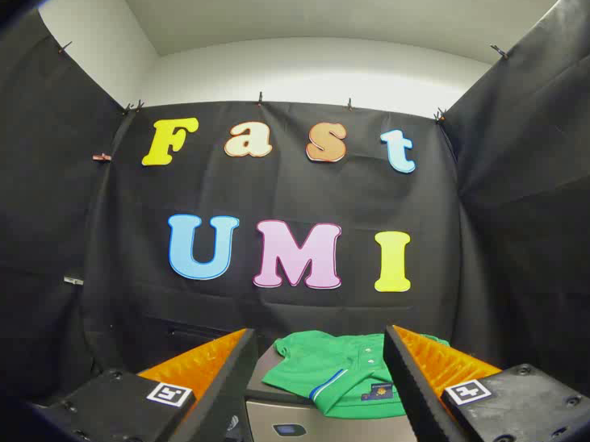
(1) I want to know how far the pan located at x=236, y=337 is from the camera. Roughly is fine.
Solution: not in frame
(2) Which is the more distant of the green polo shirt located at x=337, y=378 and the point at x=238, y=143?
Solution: the point at x=238, y=143
